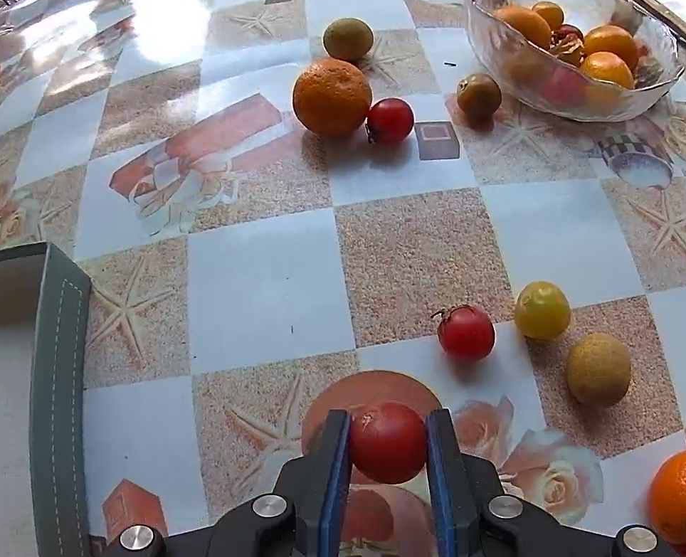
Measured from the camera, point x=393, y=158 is 20 cm away.
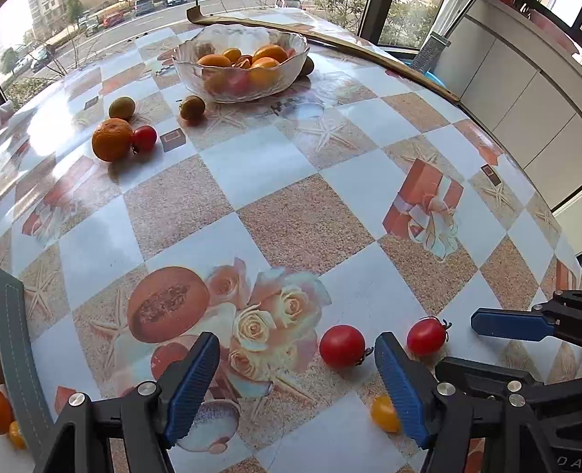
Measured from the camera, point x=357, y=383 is 12 cm away.
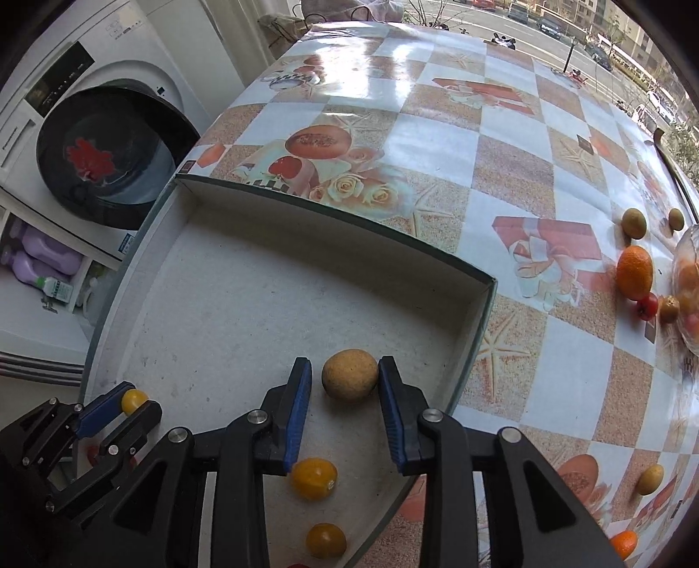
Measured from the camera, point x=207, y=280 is 16 cm away.
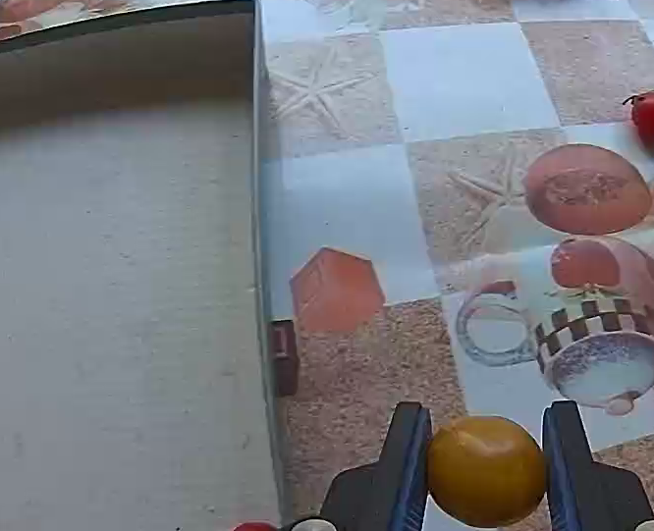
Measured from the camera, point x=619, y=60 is 25 cm away.
